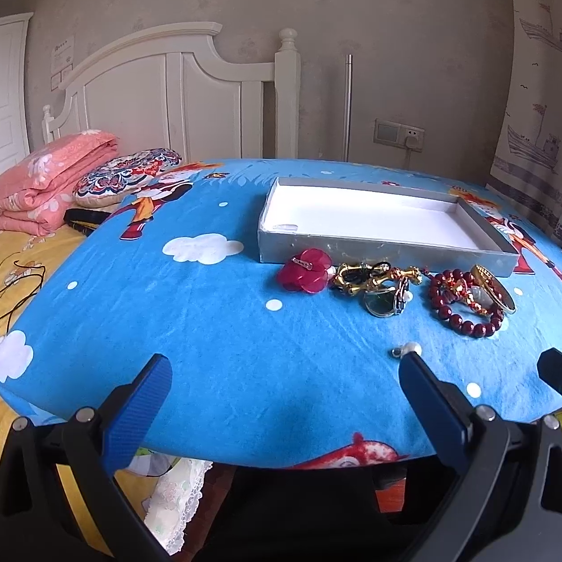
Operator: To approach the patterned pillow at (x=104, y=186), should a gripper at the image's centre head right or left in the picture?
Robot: Left
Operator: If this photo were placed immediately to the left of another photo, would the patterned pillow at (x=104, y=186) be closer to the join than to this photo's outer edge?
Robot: No
